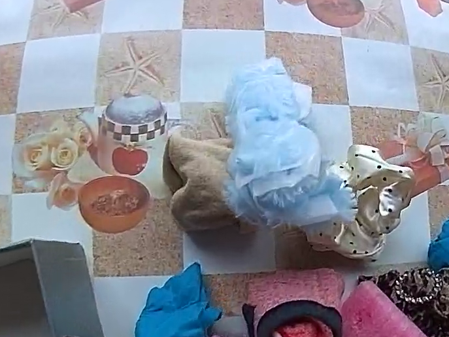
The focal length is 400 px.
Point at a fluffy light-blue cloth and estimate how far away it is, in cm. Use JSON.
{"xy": [276, 183], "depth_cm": 18.8}
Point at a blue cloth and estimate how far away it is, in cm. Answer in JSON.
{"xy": [178, 316], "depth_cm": 22.4}
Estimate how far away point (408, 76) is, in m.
0.315
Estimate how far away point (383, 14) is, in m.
0.314
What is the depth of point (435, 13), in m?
0.324
